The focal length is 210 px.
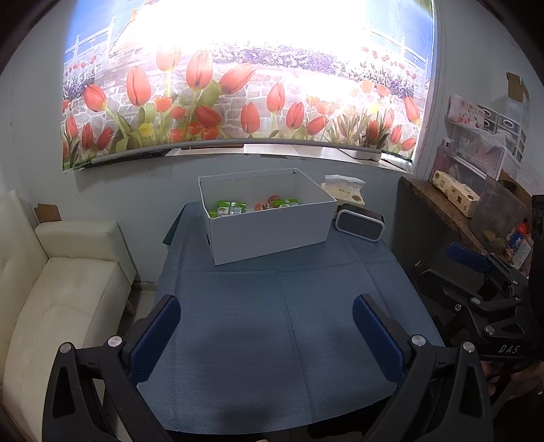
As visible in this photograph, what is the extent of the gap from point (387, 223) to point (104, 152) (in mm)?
1231

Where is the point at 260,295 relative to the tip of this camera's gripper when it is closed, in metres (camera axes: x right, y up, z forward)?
(-0.015, -0.080, 0.252)

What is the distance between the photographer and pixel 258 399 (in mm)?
230

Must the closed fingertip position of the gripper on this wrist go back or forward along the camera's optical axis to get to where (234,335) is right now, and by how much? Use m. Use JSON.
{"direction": "forward", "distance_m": 0.182}

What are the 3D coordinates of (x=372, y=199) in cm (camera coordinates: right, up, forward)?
(45.0, 15.3, 81.8)

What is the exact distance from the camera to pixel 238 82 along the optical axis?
49.0cm

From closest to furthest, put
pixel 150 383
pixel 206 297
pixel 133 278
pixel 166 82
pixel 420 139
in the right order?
pixel 150 383
pixel 206 297
pixel 166 82
pixel 420 139
pixel 133 278

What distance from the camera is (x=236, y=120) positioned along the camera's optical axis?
1.861 ft

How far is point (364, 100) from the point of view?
57.2 centimetres

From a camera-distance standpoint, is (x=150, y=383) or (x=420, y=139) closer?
(x=150, y=383)

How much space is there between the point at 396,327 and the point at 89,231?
39.51 inches

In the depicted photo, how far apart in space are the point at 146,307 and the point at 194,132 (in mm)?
898

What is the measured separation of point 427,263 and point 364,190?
3.130 feet

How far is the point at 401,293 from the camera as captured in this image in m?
0.395

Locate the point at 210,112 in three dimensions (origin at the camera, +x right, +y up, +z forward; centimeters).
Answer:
(-17.3, 36.9, 53.5)

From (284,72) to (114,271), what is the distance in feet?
3.211

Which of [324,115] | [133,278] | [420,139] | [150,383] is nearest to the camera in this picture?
[150,383]

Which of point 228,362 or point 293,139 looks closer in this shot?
point 228,362

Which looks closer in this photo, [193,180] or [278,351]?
[278,351]

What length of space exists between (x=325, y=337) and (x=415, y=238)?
1048 mm

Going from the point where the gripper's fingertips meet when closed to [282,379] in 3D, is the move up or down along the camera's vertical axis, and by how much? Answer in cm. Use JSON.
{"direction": "down", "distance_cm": 18.1}

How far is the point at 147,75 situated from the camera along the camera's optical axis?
1.314 ft

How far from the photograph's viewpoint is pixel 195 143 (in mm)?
578

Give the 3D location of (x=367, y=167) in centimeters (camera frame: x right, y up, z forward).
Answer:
(39.0, 26.4, 72.6)

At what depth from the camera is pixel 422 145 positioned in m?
0.669

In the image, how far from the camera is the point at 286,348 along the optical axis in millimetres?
301

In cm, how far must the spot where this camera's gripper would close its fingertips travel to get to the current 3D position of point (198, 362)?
23.6
